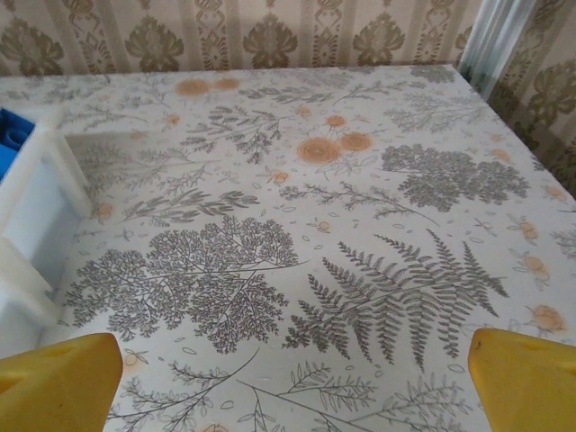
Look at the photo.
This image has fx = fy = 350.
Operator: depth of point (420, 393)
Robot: Depth: 19.6 cm.
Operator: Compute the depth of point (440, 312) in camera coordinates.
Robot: I'd say 23.0 cm.
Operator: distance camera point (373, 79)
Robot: The depth is 43.8 cm.
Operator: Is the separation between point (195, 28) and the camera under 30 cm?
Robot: no
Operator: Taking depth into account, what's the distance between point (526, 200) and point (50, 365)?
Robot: ~34.6 cm
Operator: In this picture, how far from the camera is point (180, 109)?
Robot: Around 37.8 cm.
